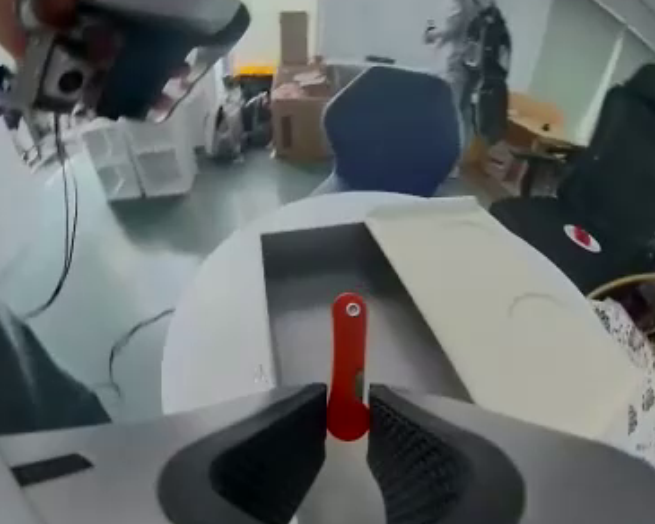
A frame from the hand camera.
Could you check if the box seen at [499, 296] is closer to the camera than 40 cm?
yes
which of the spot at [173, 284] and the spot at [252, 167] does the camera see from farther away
the spot at [252, 167]
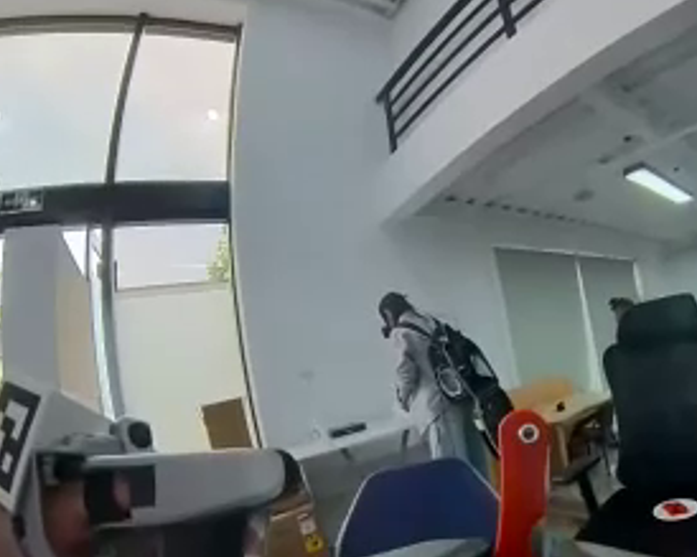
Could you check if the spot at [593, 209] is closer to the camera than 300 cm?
no
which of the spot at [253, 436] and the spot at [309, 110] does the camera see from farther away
the spot at [309, 110]
